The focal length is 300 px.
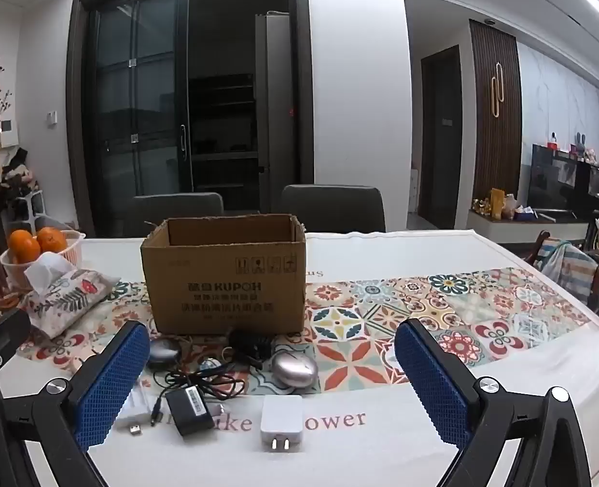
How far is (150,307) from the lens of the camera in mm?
491

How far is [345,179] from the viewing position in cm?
165.6

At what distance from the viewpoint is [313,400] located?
1.053 feet

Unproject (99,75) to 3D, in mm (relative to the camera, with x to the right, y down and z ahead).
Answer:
(-1261, -1089, 1367)

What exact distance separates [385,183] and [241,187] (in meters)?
2.23

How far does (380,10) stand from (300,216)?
4.513 ft

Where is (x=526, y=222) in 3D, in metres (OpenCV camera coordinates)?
(2.179, -0.176, 2.227)

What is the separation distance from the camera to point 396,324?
463mm

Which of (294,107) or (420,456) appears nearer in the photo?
(420,456)

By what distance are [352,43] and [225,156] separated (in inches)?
91.50

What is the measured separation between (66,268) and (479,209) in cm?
297.3

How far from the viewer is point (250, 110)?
334.3cm

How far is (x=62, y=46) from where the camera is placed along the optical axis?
114.6 centimetres

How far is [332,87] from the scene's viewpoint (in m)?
1.46

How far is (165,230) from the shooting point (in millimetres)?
475

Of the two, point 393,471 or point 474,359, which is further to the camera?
point 474,359

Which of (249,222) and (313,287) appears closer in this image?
(249,222)

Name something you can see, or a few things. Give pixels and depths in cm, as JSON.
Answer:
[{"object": "white plug adapter", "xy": [282, 423], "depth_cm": 26.5}, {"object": "black adapter", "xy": [189, 409], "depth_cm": 26.4}]
